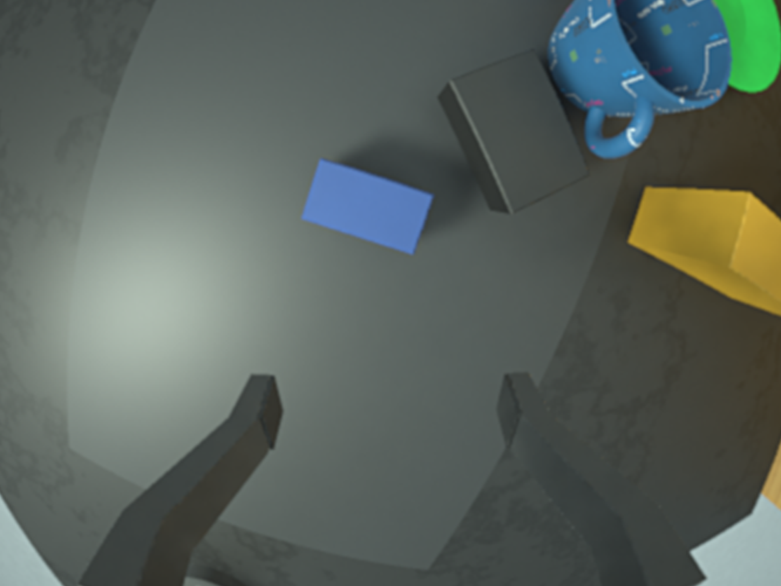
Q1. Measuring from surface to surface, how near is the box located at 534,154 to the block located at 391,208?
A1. About 3.1cm.

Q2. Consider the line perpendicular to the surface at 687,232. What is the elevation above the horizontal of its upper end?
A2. About 0 degrees.

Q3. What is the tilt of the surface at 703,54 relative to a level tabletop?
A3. About 89 degrees.

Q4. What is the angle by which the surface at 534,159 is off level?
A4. About 0 degrees.

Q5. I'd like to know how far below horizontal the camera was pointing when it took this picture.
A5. About 75 degrees.

